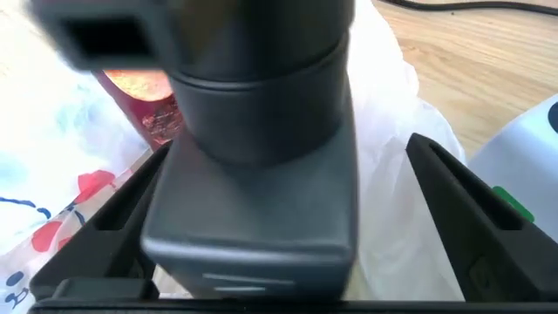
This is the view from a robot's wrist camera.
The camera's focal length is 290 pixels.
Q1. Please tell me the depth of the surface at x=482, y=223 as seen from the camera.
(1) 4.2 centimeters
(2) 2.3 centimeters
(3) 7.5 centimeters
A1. 3

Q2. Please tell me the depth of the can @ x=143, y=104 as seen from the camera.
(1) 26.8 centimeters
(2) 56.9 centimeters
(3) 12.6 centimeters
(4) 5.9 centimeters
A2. 3

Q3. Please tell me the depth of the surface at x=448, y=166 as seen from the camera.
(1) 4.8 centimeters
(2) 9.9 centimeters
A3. 2

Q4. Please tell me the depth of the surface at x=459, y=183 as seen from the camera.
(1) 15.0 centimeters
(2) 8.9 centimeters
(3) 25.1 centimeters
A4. 2

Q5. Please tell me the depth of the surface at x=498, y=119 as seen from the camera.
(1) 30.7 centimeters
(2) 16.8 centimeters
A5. 2

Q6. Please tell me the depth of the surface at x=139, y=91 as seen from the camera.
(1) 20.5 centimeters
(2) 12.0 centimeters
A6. 2

